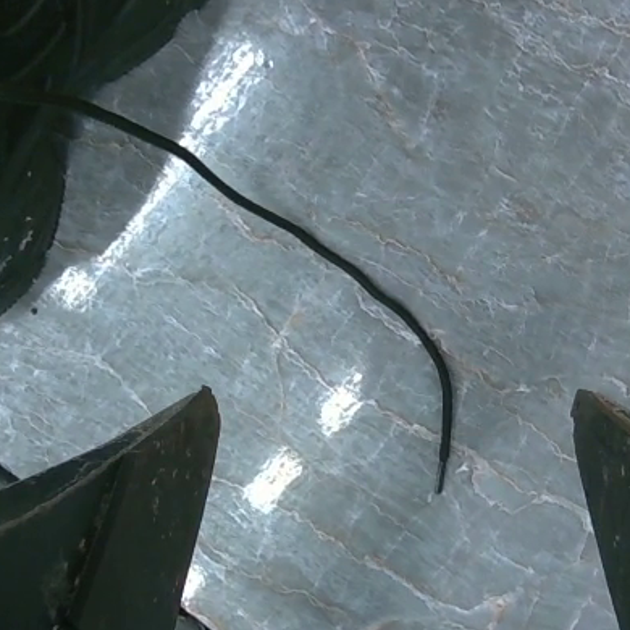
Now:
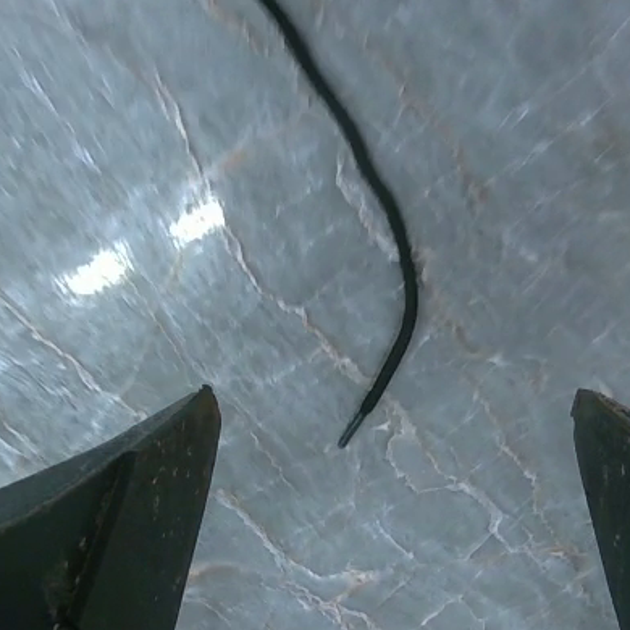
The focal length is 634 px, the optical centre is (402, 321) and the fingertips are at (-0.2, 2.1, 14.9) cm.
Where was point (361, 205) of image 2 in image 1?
[382, 316]
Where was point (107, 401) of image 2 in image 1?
[269, 510]
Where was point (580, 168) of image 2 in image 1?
[516, 235]
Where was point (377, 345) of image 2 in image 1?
[432, 407]
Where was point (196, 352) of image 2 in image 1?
[314, 455]
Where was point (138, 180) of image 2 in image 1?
[243, 353]
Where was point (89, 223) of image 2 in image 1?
[224, 391]
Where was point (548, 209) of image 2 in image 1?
[507, 270]
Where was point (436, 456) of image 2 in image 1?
[513, 478]
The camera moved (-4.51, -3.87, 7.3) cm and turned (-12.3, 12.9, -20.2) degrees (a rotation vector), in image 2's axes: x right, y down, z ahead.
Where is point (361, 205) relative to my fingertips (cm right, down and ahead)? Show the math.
Match in image 1: (382, 316)
Lens distortion: small
With the camera's turn undone = (382, 316) rotated by (12.3, -12.9, 20.2) degrees = (264, 144)
Disparity in x = 264 − 361 = -97 px
Pixels from centre = 264 − 402 = -138 px
Depth = (focal length × move right − pixels from centre × move ahead) / disparity = (634 × (-4.51) − (-138) × 7.3) / (-97) = (-2859.34 − (-1007.4)) / (-97) = -1851.94 / (-97) = 19.1 cm
Right of the camera = (x − centre x) × depth / focal length = (361 − 402) × 19.1 / 634 = -1.2 cm
Down from the camera = (y − centre y) × depth / focal length = (205 − 321) × 19.1 / 634 = -3.5 cm
From the fingertips = (right, down, depth) − fingertips = (-1.2, -3.5, 19.1) − (-0.2, 2.1, 14.9) = (-1.0, -5.6, 4.2) cm
Between the fingers? no
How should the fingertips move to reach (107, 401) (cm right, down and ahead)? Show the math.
Match in image 1: (269, 510)
Lens distortion: small
With the camera's turn undone = (269, 510) rotated by (12.3, -12.9, 20.2) degrees = (81, 295)
Disparity in y = 295 − 401 = -106 px
Pixels from centre = 295 − 321 = -26 px
Depth = (focal length × move down − pixels from centre × move ahead) / disparity = (634 × (-3.87) − (-26) × 7.3) / (-106) = (-2453.58 − (-189.8)) / (-106) = -2263.78 / (-106) = 21.4 cm
Right of the camera = (x − centre x) × depth / focal length = (107 − 402) × 21.4 / 634 = -10.0 cm
Down from the camera = (y − centre y) × depth / focal length = (401 − 321) × 21.4 / 634 = 2.7 cm
From the fingertips = (right, down, depth) − fingertips = (-10.0, 2.7, 21.4) − (-0.2, 2.1, 14.9) = (-9.8, 0.6, 6.5) cm
Between the fingers? no
